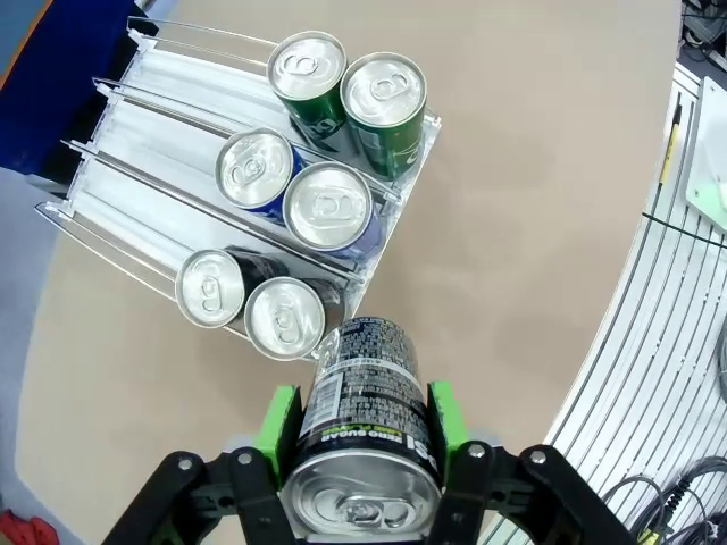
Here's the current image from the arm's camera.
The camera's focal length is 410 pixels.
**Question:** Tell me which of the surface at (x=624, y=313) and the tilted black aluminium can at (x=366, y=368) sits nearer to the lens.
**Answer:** Looking at the surface at (x=624, y=313) and the tilted black aluminium can at (x=366, y=368), what sits nearer the lens is the tilted black aluminium can at (x=366, y=368).

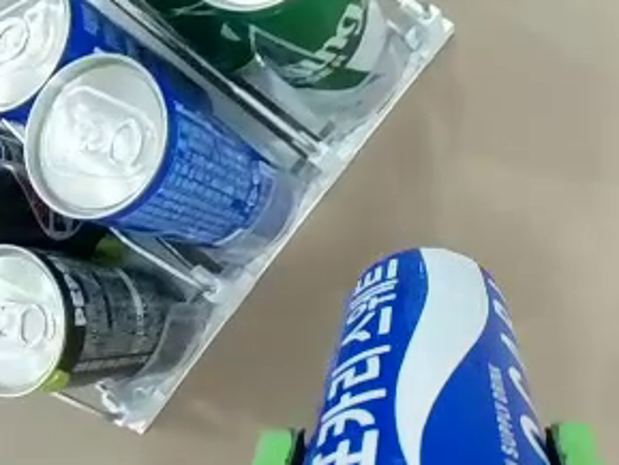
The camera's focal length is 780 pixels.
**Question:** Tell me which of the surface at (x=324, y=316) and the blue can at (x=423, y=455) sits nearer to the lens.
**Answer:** Looking at the surface at (x=324, y=316) and the blue can at (x=423, y=455), what sits nearer the lens is the blue can at (x=423, y=455).

